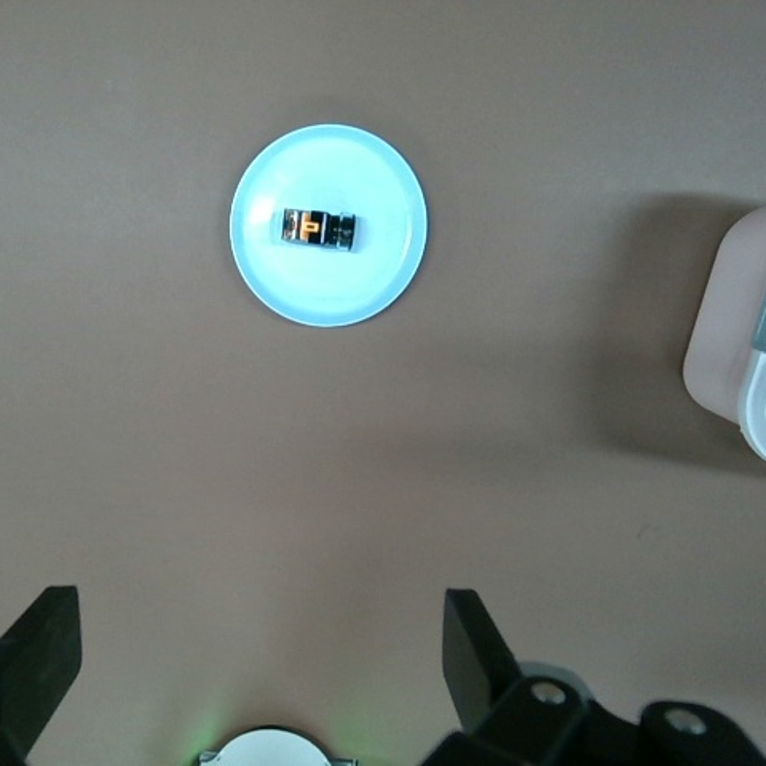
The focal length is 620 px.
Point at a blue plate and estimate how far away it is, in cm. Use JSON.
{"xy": [383, 264], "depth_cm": 59.4}
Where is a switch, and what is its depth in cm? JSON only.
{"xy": [319, 227], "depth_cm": 56.4}
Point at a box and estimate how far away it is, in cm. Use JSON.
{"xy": [749, 343], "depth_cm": 48.7}
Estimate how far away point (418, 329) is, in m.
0.614
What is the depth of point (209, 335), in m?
0.625
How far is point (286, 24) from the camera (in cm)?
56.3
